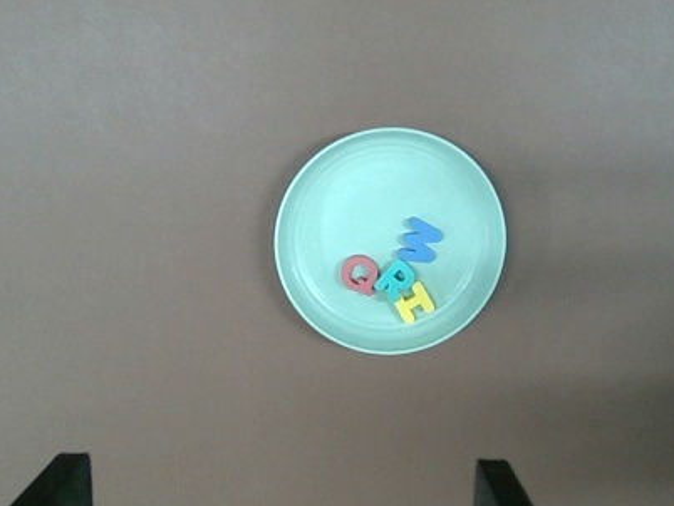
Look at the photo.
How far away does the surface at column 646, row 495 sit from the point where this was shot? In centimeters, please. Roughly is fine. Roughly 65 cm.
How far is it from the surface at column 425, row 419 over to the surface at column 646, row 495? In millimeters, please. Just about 240 mm.
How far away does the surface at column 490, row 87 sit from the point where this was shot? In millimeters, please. Roughly 562 mm from the viewpoint.
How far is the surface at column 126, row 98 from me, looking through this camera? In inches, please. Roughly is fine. Maybe 22 in.
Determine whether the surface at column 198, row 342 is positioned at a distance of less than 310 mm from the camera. No.
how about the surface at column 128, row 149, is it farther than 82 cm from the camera No.
